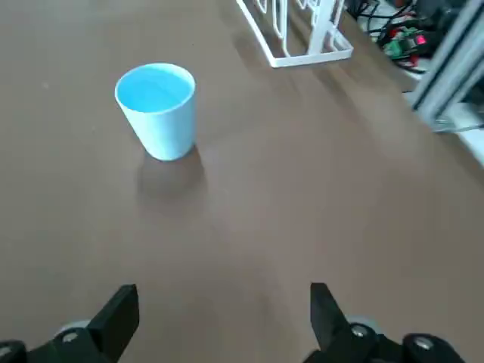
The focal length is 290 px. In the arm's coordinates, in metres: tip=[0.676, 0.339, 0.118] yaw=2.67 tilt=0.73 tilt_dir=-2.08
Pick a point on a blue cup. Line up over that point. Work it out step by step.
Blue cup: at (155, 94)
Going straight down, the gripper lands at: (230, 322)
Error right in the picture ~ -0.084 m
Error up in the picture ~ 0.217 m
Picture right, in the arm's axes = (cos(yaw), sin(yaw)) = (cos(2.67), sin(2.67)) = (-0.891, 0.454)
Picture up, in the arm's axes = (-sin(yaw), cos(yaw)) = (-0.454, -0.891)
Move = error right * picture right + error up * picture up = -0.084 * (-0.891, 0.454) + 0.217 * (-0.454, -0.891) = (-0.024, -0.231) m
New position = tip + move = (0.676, 0.339) + (-0.024, -0.231) = (0.652, 0.108) m
Distance to move = sqrt((-0.024)**2 + (-0.231)**2) = 0.232 m
Lined up before moving (within 0.02 m)? 0.232 >= 0.02, so no
